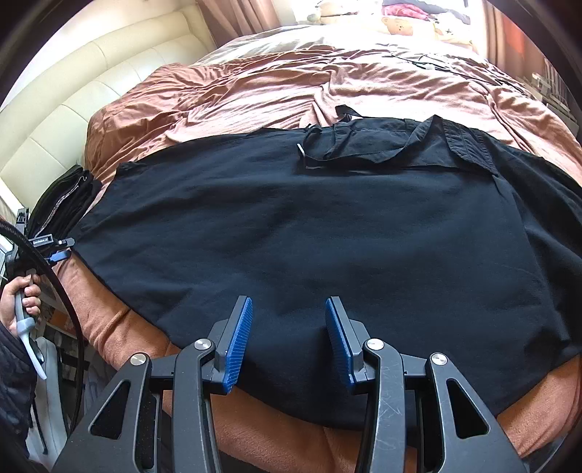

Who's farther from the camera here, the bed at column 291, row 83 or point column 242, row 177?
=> bed at column 291, row 83
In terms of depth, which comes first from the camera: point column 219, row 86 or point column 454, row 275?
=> point column 454, row 275
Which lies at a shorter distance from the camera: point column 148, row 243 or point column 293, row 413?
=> point column 293, row 413
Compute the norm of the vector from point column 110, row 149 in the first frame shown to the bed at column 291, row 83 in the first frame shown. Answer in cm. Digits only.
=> 55.5
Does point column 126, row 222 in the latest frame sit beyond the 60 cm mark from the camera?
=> Nope
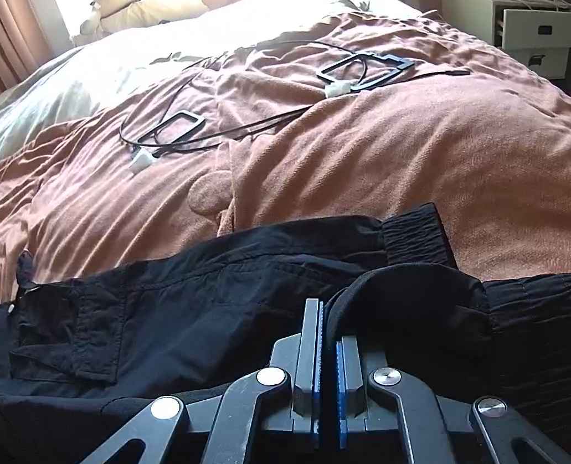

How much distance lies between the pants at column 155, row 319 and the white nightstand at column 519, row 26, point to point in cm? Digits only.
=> 125.5
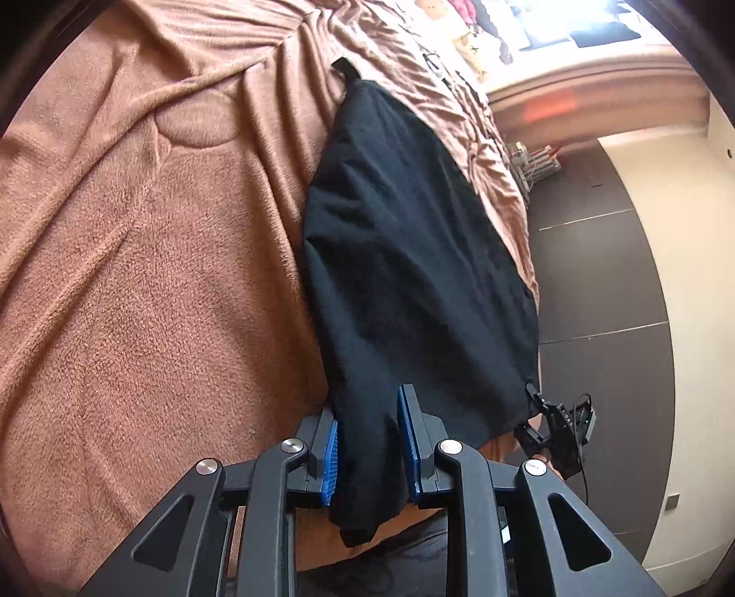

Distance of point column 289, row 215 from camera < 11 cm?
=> Nope
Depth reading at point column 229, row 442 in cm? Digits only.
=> 9.8
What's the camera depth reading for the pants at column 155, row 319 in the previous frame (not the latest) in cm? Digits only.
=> 25.5
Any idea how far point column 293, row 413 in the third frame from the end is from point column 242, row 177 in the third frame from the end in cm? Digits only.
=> 20.7
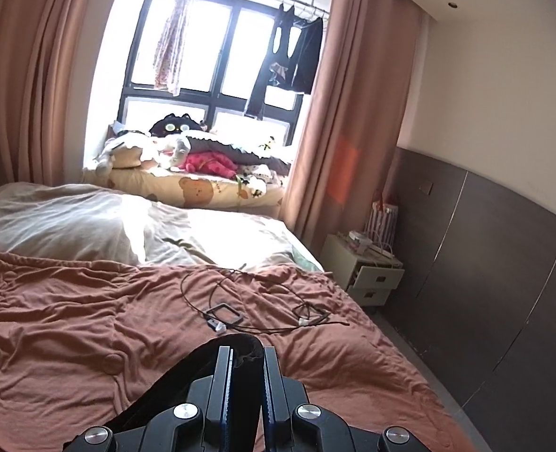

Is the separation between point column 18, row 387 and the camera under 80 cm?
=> Yep
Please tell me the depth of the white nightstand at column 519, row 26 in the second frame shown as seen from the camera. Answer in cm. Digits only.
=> 80.7
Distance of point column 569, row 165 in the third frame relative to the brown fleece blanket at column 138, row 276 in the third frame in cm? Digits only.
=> 218.1
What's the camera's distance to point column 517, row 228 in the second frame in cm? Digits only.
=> 23.2
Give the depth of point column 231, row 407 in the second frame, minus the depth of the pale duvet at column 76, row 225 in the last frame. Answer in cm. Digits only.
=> -81.4
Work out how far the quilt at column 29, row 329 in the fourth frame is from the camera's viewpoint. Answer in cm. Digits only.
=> 46.6
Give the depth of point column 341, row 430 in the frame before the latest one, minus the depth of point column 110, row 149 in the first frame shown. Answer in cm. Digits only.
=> -38.3
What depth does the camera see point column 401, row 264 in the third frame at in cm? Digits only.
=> 14.9
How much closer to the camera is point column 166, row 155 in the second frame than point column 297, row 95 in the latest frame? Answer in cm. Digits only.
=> 210.9
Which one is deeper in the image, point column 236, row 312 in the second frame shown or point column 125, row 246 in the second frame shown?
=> point column 125, row 246 in the second frame shown
